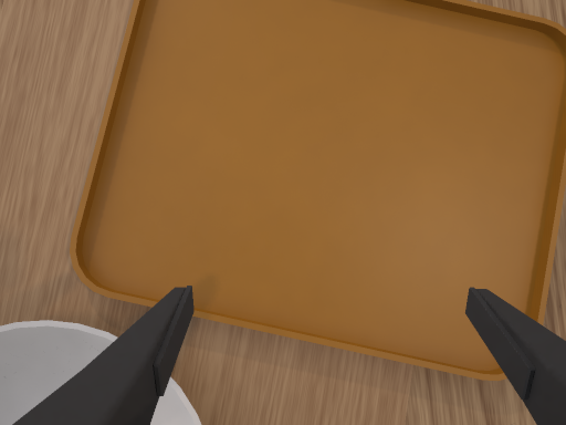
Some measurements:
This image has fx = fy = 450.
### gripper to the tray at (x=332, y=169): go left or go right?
right

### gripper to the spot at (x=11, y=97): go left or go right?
left

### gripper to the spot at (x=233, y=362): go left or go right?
left

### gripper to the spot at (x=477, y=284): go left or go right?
right

